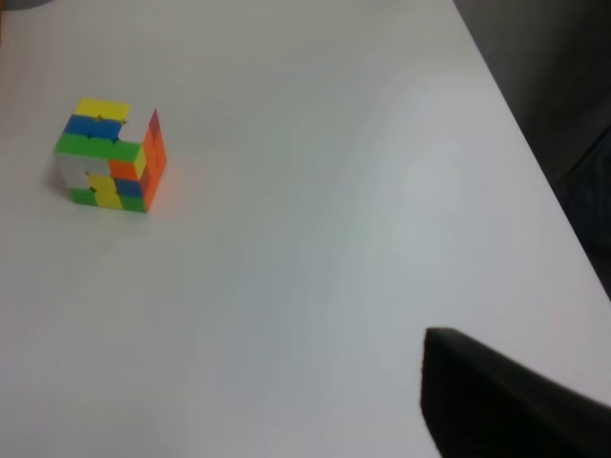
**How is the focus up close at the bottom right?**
Blurry, out of focus

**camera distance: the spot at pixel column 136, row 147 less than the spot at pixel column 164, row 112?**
yes

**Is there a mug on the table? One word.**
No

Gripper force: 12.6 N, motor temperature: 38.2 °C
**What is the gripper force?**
12.6 N

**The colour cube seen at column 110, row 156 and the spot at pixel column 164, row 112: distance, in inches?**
around 3.4 in

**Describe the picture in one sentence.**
A multicoloured puzzle cube sits on the left of a mostly bare, pale tabletop, with a blurry dark shape at the bottom right.

